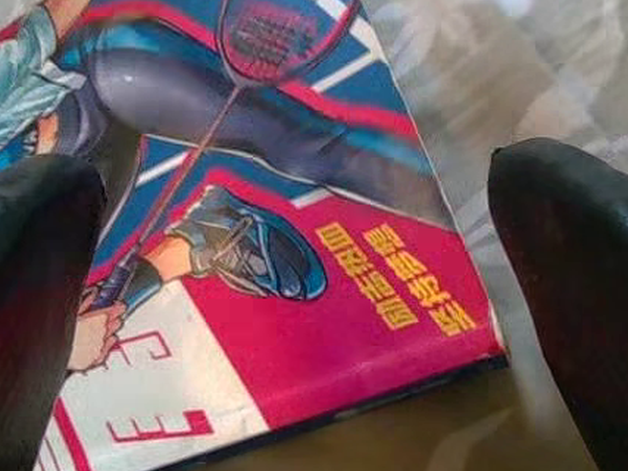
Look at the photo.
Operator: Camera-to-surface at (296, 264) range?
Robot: 10 cm
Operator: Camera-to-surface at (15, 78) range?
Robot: 13 cm
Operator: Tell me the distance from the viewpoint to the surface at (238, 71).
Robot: 11 cm
